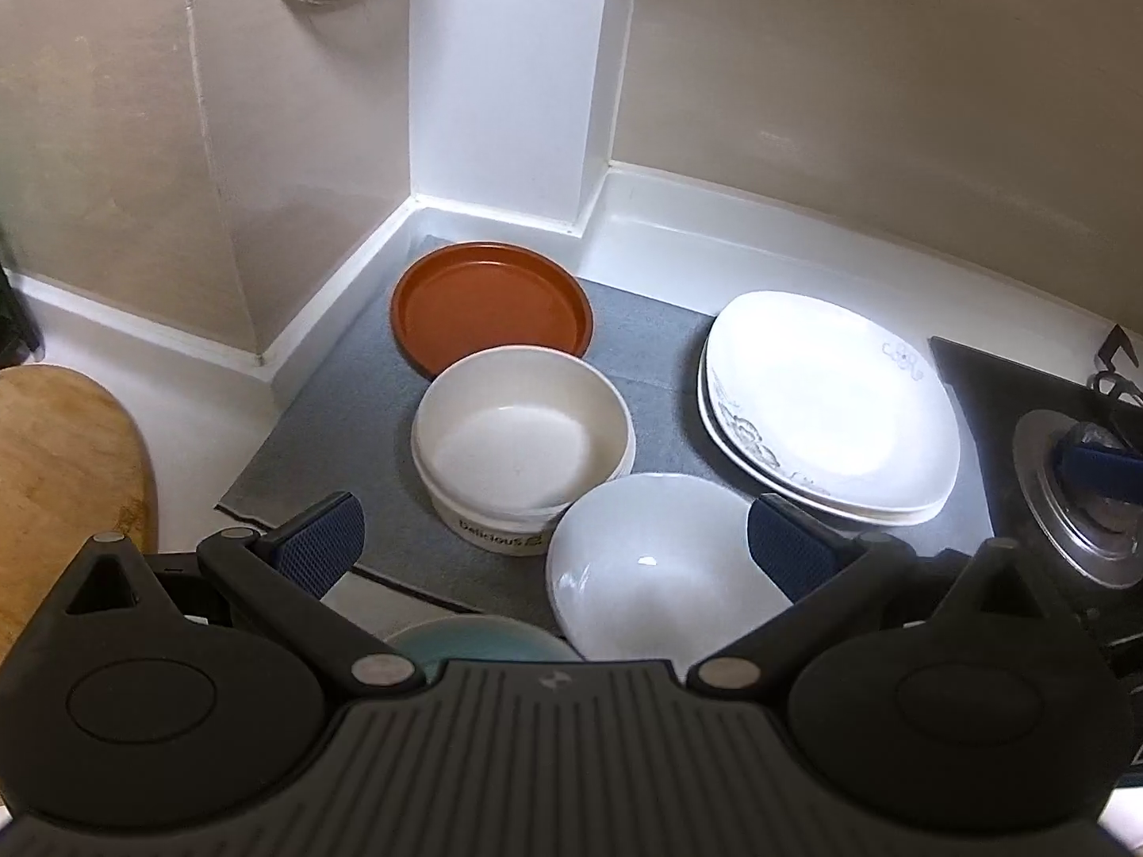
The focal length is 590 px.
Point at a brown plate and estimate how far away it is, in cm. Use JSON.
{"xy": [490, 309], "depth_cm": 44.6}
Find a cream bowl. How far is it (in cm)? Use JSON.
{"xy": [520, 445], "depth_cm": 35.0}
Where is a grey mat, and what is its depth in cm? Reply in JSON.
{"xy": [338, 413], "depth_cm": 35.9}
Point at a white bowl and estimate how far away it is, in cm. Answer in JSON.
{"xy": [656, 563], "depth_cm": 29.3}
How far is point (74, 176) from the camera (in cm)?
26.3
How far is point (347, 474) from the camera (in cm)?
33.1
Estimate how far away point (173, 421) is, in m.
0.347
